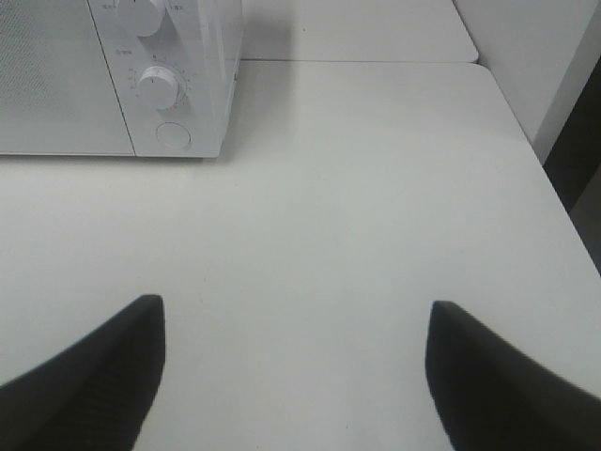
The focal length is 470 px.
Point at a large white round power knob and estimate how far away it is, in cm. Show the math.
Position in the image: (141, 16)
Edge pixels: (119, 18), (162, 18)
Span in the image = 162 − 119 = 43 px
Physical span ≈ 3.6 cm
Distance from the camera = focal length × physical span / span in the image = 470 × 3.6 / 43 = 39.3 cm
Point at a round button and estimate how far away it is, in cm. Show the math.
Position in the image: (172, 135)
Edge pixels: (158, 128), (189, 143)
Span in the image = √((189 − 158)² + (143 − 128)²) = 34 px
Physical span ≈ 3.5 cm
Distance from the camera = focal length × physical span / span in the image = 470 × 3.5 / 34 = 48.4 cm
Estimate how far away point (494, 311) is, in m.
0.40
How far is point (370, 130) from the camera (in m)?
0.57
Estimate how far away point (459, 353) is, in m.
0.11
